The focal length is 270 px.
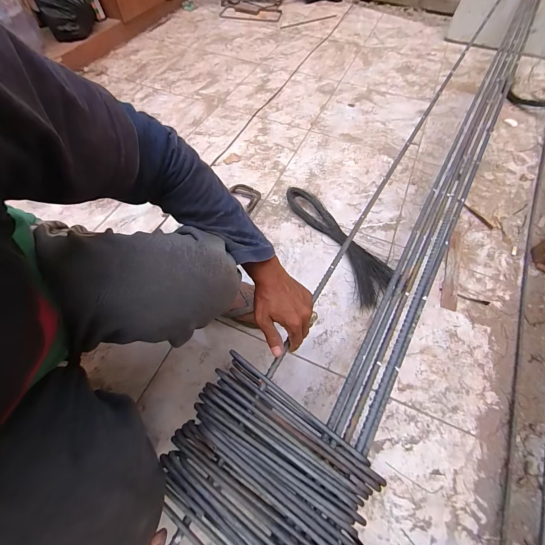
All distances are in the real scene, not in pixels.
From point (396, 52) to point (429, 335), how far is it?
1.492 metres

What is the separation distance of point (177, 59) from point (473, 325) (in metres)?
1.667

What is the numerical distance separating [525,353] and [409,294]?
39.2 centimetres

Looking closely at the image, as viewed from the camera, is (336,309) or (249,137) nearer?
(336,309)

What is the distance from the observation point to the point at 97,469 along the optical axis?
0.739 ft

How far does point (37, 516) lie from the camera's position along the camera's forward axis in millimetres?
205

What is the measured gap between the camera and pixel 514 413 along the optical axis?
21.84 inches

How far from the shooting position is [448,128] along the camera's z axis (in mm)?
1039

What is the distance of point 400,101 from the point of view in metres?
1.141

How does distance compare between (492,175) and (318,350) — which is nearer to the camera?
(318,350)

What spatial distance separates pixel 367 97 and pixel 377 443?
1283 mm

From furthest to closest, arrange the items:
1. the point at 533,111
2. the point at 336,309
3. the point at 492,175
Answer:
the point at 533,111 → the point at 492,175 → the point at 336,309

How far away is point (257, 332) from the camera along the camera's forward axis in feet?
2.084

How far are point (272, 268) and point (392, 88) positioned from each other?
4.161 feet

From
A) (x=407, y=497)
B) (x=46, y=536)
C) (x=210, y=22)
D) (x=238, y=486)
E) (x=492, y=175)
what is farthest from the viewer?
(x=210, y=22)

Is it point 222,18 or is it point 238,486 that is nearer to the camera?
point 238,486

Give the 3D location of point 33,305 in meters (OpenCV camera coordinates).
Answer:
(-0.213, 0.029, 0.240)

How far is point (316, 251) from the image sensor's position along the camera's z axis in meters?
0.750

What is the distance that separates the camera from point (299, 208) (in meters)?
0.816

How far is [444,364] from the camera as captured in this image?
603 millimetres

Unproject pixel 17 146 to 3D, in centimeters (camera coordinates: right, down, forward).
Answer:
(-14.9, -7.4, 15.7)

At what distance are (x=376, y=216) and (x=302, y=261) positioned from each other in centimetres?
28.7

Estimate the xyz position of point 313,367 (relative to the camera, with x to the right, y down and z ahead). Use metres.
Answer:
(0.091, 0.211, 0.598)
